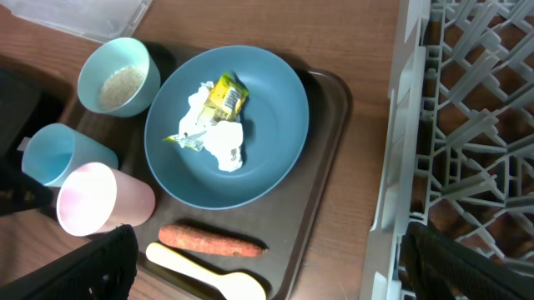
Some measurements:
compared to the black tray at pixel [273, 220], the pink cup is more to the left in this shot.
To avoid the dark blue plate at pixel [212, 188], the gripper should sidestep right.
